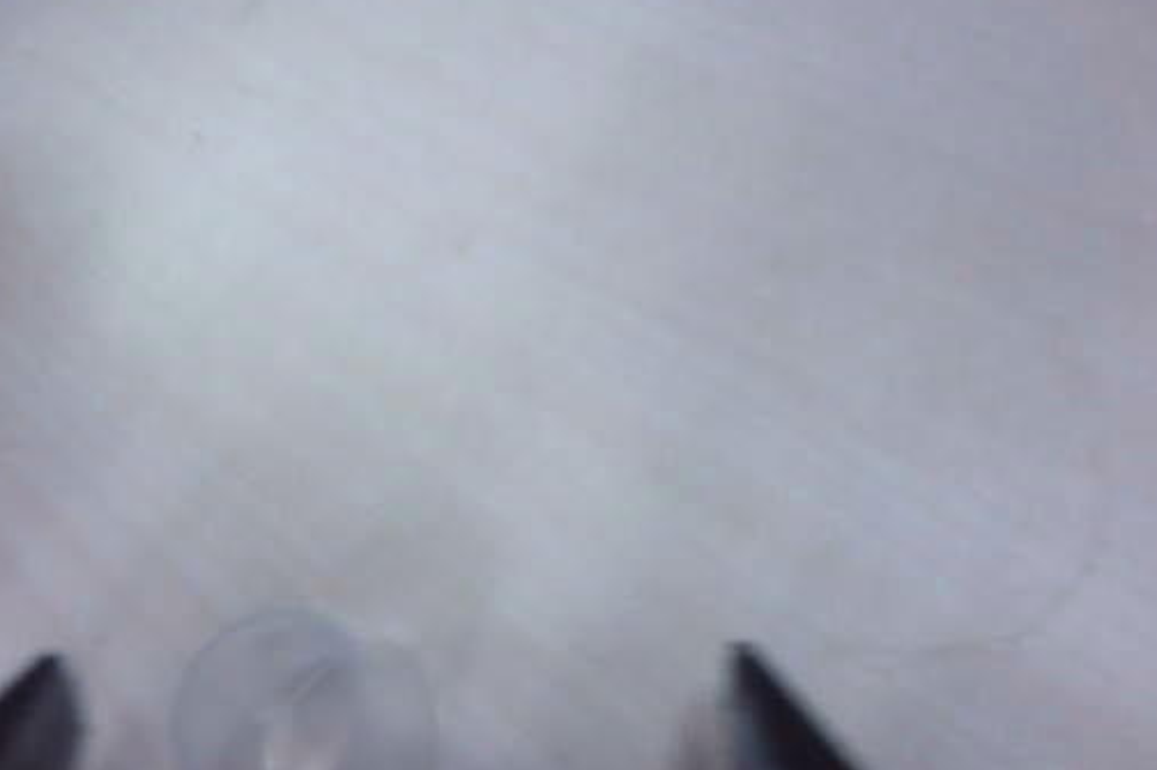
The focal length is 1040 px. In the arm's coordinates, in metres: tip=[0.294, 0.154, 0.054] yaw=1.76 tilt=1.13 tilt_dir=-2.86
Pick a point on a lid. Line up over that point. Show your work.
Lid: pixel (304, 734)
Spot straight below the gripper: (477, 725)
Error right in the picture ≈ -0.021 m
Error up in the picture ≈ -0.001 m
Picture right, in the arm's axes = (cos(yaw), sin(yaw)) = (cos(1.76), sin(1.76)) = (-0.188, 0.982)
Picture up, in the arm's axes = (-sin(yaw), cos(yaw)) = (-0.982, -0.188)
Move = error right * picture right + error up * picture up = -0.021 * (-0.188, 0.982) + (-0.001) * (-0.982, -0.188) = (0.005, -0.020) m
New position = tip + move = (0.294, 0.154) + (0.005, -0.020) = (0.299, 0.134) m
Length of the move = sqrt(0.005^2 + (-0.020)^2) = 0.021 m
Lined up before the move (within 0.02 m)? 0.021 >= 0.02, so no
